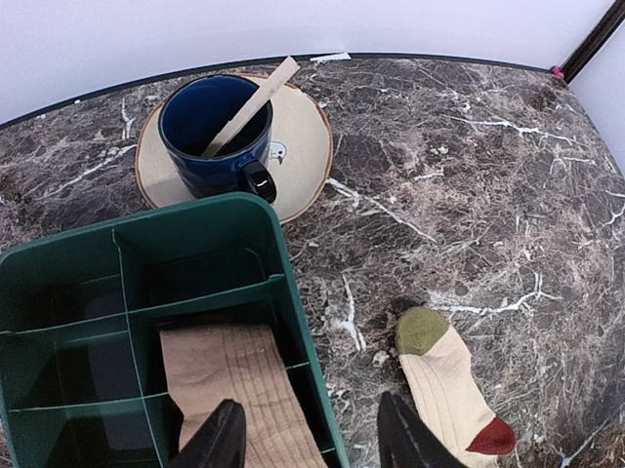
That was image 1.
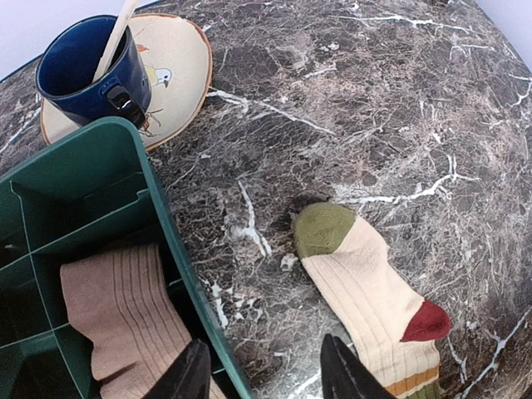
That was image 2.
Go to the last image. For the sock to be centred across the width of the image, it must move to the right.
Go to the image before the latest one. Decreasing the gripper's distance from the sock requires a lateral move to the right.
